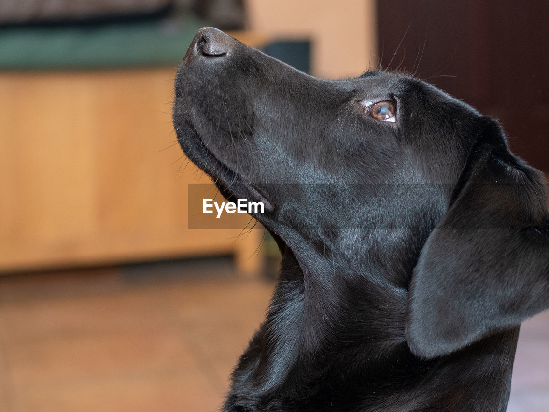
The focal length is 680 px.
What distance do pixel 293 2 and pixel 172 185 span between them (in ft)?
4.37

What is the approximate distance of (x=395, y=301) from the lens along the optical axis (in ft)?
4.14

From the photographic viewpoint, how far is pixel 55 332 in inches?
99.3

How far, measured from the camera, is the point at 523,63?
1586 mm

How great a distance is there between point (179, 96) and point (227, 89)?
0.09 meters

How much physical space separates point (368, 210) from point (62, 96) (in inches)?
75.3

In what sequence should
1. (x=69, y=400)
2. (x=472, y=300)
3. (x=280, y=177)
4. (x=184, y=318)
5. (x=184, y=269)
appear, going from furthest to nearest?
(x=184, y=269)
(x=184, y=318)
(x=69, y=400)
(x=280, y=177)
(x=472, y=300)

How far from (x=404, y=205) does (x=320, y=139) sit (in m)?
0.19

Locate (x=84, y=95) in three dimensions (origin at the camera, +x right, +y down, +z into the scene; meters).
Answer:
(-0.78, -0.45, 2.80)

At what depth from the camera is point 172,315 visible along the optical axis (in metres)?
2.67

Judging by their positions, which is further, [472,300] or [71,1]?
[71,1]

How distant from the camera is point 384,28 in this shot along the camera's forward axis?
316 cm

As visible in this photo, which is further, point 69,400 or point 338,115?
point 69,400

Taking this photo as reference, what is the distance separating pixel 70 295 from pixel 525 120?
208 cm

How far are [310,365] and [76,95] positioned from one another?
1.90 metres

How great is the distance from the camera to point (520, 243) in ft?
3.39

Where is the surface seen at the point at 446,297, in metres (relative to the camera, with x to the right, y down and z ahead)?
(0.26, 0.14, 1.03)

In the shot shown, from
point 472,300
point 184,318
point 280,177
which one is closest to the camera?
point 472,300

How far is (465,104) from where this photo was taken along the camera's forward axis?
1292 millimetres

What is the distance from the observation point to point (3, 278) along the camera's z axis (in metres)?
3.08

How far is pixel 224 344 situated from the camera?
7.90 feet

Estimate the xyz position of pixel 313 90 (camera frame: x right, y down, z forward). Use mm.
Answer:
(73, -217, 1288)

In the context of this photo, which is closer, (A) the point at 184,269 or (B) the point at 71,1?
(B) the point at 71,1
